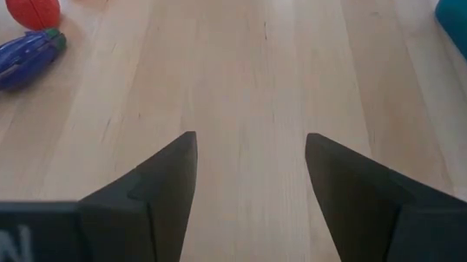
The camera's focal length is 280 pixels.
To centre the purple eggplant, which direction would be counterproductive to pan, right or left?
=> Right
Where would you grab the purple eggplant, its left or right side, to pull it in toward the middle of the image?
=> Right
